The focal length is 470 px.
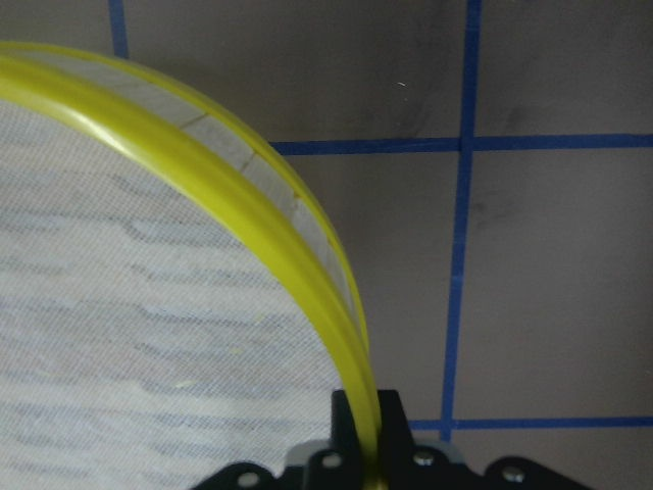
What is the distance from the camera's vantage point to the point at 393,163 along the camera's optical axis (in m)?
0.35

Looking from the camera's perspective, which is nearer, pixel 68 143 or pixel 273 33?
pixel 68 143

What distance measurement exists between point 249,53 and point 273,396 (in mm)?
250

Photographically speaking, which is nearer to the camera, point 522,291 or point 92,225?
point 92,225

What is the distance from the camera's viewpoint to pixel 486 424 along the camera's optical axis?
0.41 metres

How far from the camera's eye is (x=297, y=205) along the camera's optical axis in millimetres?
119

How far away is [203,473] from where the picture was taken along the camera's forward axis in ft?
0.58

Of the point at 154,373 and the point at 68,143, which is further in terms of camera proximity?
the point at 154,373

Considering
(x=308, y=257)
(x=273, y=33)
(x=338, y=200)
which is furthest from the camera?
(x=338, y=200)

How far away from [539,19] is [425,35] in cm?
7.7

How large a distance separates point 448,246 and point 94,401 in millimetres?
265

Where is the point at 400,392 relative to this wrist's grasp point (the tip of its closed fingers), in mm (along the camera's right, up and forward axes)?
(47, -68, 240)

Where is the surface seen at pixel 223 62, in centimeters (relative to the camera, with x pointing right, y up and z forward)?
(-7.6, 12.5, 32.8)

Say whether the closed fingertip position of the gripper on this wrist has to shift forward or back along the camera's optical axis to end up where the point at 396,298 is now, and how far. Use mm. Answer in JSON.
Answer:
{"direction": "forward", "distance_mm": 216}

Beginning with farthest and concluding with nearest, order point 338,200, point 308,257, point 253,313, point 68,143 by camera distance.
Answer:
1. point 338,200
2. point 253,313
3. point 68,143
4. point 308,257

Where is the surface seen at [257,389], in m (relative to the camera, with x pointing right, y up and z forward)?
(-0.026, -0.051, 0.162)

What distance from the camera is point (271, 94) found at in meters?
0.33

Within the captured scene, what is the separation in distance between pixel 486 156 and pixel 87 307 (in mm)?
280

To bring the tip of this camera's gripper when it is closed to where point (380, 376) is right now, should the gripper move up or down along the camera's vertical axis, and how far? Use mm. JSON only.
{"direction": "down", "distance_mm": 53}

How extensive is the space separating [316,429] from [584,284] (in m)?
0.29

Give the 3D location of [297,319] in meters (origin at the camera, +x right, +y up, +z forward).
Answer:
(-0.011, -0.024, 0.145)

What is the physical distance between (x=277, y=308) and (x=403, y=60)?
24.1 centimetres

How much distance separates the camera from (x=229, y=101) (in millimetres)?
335

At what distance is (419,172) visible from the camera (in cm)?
34.7

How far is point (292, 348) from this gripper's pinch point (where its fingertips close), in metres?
0.04

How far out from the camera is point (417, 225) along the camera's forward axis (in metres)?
0.36

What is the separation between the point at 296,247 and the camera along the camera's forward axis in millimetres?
101
